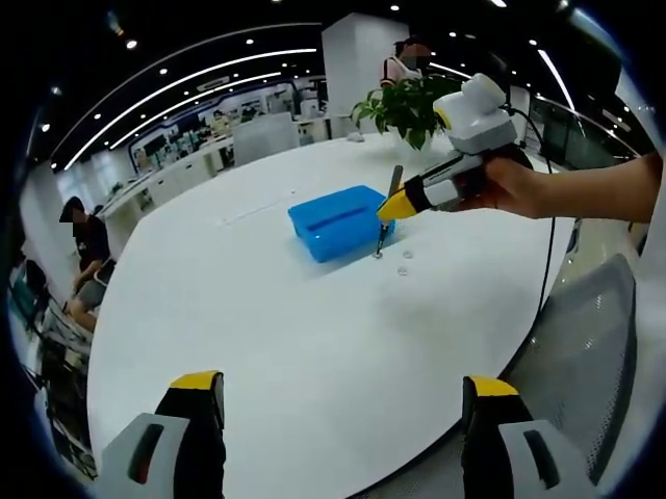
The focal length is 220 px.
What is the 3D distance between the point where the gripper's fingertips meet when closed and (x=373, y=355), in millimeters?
132

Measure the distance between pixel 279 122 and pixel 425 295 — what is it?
1478 mm

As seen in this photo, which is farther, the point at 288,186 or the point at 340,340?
the point at 288,186

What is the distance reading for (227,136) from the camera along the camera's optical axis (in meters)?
2.75

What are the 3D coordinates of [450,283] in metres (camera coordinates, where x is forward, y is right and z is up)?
(0.300, 0.156, -0.022)

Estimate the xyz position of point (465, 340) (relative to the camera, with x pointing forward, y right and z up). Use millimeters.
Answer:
(233, 150, -89)

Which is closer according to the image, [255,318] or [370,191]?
[255,318]

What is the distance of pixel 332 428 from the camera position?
0.590 feet

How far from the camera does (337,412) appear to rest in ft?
0.63

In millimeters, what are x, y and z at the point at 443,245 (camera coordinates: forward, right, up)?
(359, 175, 40)

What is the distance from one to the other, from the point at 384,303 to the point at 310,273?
12.3 centimetres

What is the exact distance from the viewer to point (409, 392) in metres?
0.20

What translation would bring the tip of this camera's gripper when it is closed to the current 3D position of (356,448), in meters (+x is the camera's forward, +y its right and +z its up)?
(0.047, 0.008, -0.118)

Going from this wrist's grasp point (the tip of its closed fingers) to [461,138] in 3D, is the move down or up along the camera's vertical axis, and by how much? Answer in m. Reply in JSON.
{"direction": "up", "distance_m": 0.181}

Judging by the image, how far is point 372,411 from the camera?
0.19 m

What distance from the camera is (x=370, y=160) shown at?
71.5cm

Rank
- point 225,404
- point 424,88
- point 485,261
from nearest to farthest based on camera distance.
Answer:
point 225,404 < point 485,261 < point 424,88

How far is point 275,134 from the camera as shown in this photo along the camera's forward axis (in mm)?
1231

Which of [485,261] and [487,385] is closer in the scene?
[487,385]

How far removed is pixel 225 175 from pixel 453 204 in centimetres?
97.8

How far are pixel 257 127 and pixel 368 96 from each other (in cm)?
93.8

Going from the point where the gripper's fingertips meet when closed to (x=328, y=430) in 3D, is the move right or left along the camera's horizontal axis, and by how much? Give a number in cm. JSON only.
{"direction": "left", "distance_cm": 2.0}

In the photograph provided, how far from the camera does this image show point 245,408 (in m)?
0.20

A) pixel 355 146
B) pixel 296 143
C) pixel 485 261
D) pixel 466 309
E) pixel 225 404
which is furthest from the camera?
pixel 296 143

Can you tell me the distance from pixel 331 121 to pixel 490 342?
127.56 inches

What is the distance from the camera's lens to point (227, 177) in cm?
79.7

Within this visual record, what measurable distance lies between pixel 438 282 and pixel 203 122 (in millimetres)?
5633
